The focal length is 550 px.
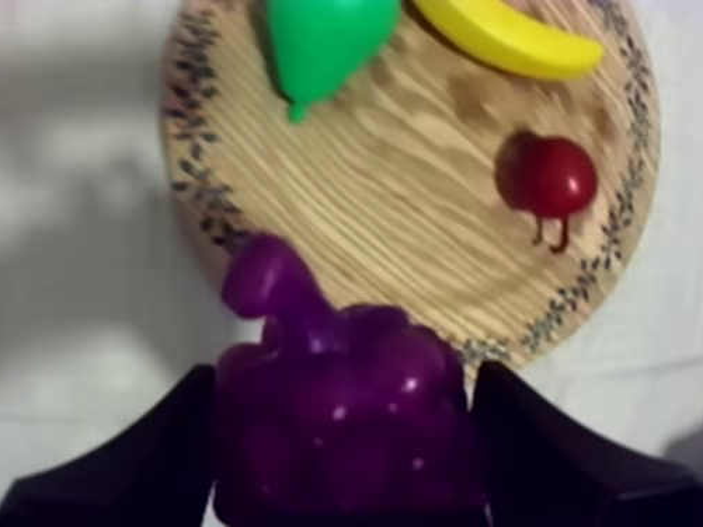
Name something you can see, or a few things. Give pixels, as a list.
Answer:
- grapes (333,414)

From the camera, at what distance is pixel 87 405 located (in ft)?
0.946

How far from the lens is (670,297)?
387 mm

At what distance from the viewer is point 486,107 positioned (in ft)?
1.032

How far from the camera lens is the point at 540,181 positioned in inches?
11.48

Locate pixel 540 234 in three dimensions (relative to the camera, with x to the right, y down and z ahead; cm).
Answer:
(12.3, -1.9, 33.9)

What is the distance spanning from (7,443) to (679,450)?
560 mm

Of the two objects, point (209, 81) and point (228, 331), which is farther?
point (228, 331)

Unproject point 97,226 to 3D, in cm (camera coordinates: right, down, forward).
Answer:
(-13.8, -2.1, 27.3)

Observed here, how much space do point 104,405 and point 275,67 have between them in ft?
0.715

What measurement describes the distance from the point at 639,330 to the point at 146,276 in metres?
0.356

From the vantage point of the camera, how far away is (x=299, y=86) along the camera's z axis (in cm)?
25.8

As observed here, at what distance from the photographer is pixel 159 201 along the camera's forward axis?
0.918 ft

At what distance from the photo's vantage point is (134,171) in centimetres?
27.3

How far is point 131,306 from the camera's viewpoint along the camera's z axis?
28.6 centimetres

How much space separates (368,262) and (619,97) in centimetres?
21.1

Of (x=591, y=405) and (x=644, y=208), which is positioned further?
(x=591, y=405)
